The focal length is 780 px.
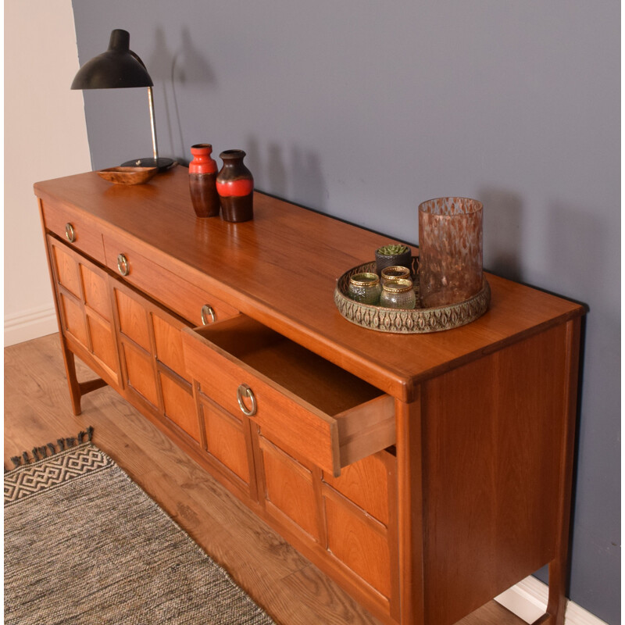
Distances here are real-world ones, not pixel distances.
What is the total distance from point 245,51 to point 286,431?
3.97 ft

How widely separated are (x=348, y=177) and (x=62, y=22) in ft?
5.50

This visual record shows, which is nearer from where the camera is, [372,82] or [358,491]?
[358,491]

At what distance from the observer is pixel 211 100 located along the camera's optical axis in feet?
7.51

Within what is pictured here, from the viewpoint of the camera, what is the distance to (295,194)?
81.5 inches

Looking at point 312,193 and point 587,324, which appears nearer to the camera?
point 587,324

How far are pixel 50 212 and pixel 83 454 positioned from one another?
0.74 m

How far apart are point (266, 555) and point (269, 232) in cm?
79

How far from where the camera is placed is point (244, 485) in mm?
1757

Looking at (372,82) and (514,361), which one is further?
(372,82)

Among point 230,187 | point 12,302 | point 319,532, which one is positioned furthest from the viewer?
point 12,302

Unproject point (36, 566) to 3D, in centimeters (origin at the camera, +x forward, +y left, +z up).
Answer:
(195, 69, -63)

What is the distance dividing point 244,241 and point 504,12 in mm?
742

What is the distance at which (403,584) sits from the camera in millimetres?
1308

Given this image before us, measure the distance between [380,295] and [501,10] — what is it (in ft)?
1.77

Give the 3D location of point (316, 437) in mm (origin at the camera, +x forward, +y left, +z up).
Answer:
(1179, -6, -189)

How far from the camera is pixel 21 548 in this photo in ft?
6.61

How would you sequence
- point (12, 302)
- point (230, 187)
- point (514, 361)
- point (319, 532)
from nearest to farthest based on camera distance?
point (514, 361)
point (319, 532)
point (230, 187)
point (12, 302)

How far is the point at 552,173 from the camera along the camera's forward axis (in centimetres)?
137

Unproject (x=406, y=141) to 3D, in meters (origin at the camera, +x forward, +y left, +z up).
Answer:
(1.66, -0.20, 0.36)

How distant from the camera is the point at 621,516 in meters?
1.45

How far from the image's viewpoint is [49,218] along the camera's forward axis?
7.73 ft

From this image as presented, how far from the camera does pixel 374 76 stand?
5.53 feet
